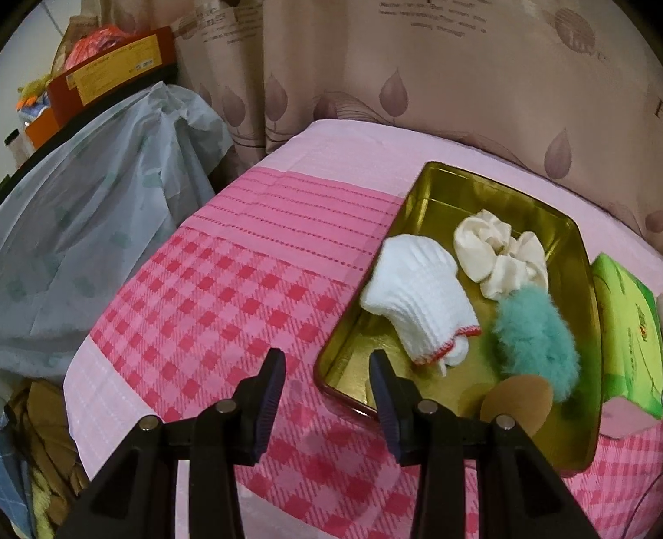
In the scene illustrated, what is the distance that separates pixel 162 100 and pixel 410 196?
0.67m

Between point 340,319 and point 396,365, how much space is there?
61 mm

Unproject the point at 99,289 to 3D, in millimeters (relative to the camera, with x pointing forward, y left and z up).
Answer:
(473, 575, -41)

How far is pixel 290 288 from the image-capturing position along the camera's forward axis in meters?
0.21

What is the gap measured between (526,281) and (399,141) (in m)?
0.30

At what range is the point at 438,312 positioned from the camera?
138 millimetres

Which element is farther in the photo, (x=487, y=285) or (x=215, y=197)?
(x=215, y=197)

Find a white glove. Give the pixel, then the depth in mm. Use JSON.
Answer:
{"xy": [422, 297], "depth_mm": 143}

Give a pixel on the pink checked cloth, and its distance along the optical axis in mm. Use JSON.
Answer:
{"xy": [192, 315], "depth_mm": 194}

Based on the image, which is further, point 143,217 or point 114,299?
point 143,217

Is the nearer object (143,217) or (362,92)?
(362,92)

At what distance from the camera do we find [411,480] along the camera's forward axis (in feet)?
0.37

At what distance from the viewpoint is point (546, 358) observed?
0.12 metres

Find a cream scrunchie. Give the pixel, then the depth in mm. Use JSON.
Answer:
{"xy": [500, 254], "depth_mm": 196}

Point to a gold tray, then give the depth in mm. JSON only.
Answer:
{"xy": [435, 193], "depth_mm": 260}

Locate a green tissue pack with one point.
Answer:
(630, 328)

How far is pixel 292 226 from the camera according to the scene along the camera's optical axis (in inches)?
10.10

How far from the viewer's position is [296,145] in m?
0.39

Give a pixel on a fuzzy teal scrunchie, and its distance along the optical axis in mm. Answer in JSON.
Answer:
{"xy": [535, 341], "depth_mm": 133}

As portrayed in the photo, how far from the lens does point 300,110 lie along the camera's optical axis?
0.44 m

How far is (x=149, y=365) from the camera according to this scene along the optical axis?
0.16m

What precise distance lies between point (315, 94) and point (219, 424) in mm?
545

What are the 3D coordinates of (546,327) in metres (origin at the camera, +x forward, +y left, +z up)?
(0.136, -0.149, -0.038)
